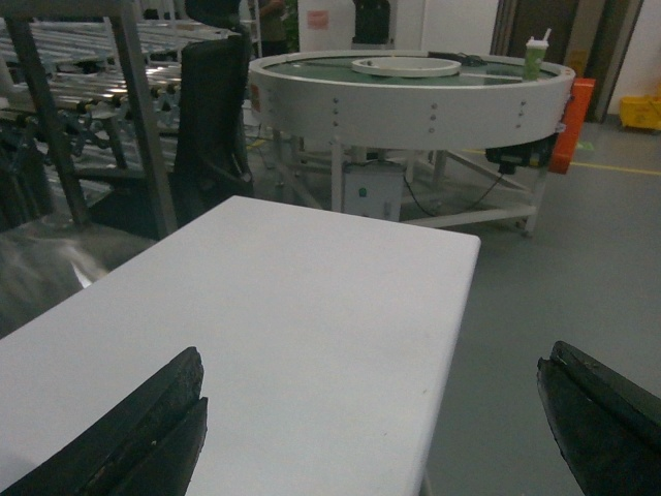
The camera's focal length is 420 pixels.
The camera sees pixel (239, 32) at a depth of 50.4 in.
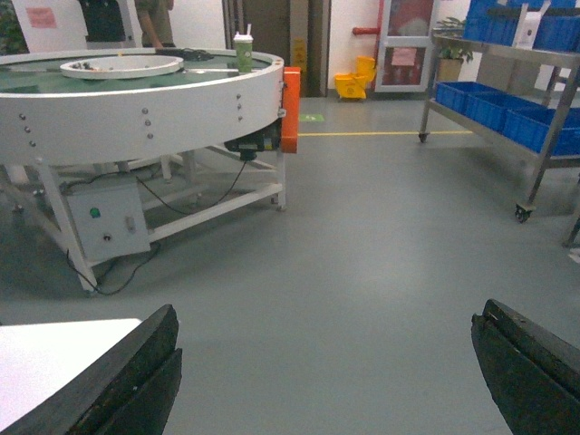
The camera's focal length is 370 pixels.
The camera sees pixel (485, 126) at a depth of 98.7 in.
